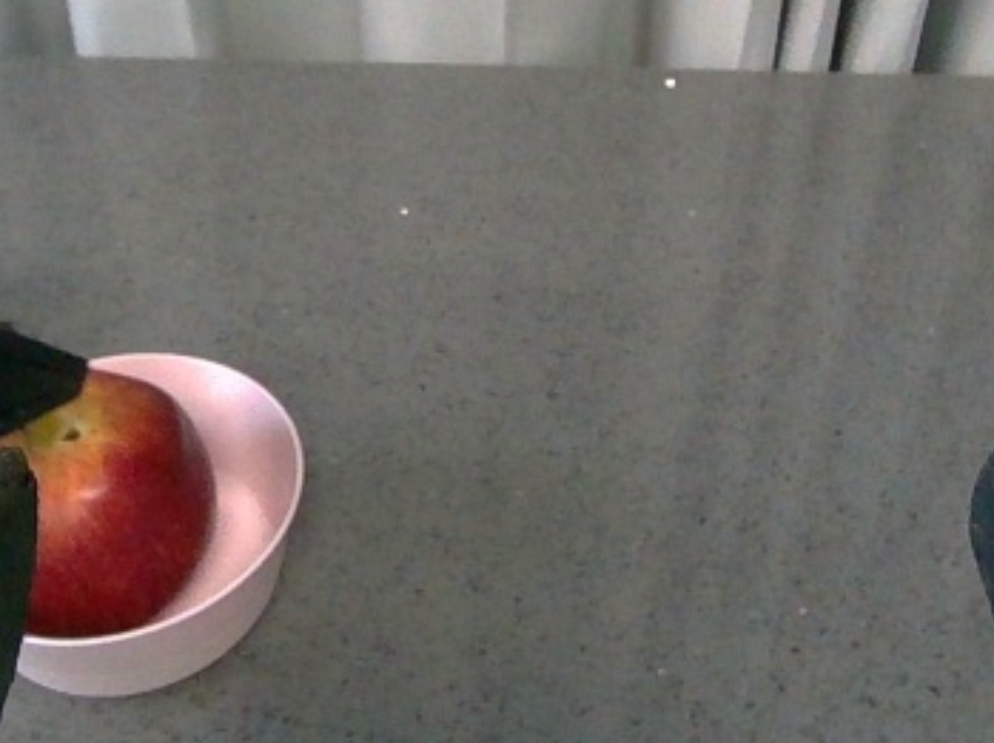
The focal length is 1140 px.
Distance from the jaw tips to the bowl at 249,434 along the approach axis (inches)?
9.3 in
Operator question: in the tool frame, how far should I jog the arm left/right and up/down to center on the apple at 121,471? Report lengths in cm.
Left by 9.4 cm, down by 15.9 cm
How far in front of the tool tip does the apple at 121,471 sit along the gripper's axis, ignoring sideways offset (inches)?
6.9 in
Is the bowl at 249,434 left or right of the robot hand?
Left
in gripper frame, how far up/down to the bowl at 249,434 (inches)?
Down by 7.7 in
